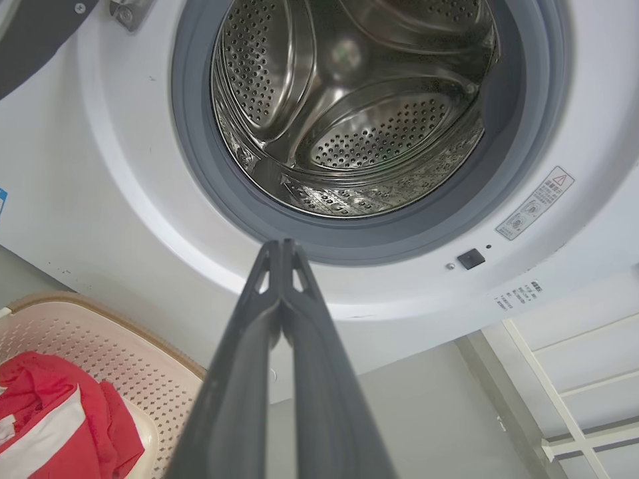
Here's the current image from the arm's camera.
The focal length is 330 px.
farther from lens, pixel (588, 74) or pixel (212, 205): pixel (212, 205)
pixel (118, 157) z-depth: 0.33 metres
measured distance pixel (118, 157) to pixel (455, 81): 0.60 metres
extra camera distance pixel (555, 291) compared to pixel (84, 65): 0.12 metres
